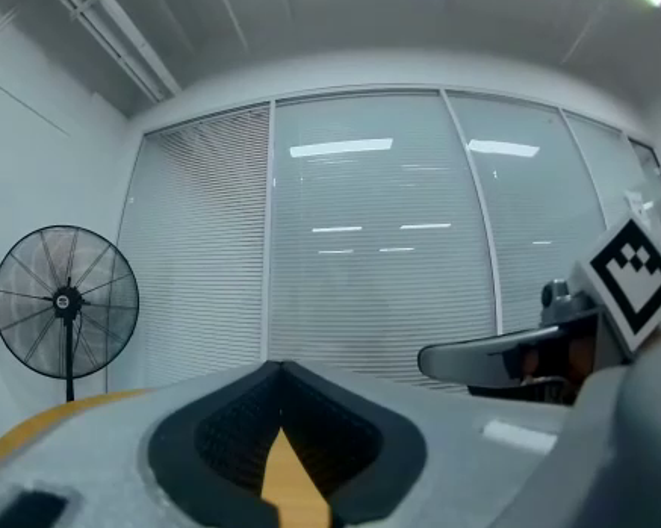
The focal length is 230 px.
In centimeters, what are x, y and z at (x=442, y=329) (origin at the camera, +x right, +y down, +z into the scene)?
(50.8, 29.0, 100.7)

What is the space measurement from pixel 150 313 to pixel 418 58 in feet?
8.06

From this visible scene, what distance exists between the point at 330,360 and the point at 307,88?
159.0 centimetres

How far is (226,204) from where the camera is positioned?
1118mm

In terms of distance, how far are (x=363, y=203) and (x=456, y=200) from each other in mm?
479

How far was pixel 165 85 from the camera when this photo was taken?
3.859ft

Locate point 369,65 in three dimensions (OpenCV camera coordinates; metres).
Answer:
(0.338, -1.348, 1.290)

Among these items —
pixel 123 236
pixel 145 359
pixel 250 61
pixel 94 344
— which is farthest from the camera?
pixel 250 61

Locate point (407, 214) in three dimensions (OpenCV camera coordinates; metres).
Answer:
(0.378, -0.237, 1.102)

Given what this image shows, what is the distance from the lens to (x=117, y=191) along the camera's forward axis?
1122 mm

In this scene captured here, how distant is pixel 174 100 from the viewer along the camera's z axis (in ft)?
4.20

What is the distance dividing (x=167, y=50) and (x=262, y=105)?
4.649 ft

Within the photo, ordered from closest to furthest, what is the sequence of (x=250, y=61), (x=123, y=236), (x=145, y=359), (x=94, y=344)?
(x=94, y=344), (x=145, y=359), (x=123, y=236), (x=250, y=61)

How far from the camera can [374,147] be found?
1.17 metres

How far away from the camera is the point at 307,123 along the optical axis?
1209mm

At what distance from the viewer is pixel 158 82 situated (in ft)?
3.75

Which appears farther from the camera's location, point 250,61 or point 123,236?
point 250,61

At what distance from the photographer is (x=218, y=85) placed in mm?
1289

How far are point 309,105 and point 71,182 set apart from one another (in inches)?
63.57

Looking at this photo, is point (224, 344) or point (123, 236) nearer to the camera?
point (224, 344)

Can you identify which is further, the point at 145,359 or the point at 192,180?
the point at 192,180

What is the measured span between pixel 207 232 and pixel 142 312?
2.009ft

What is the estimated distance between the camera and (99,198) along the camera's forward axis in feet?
3.32
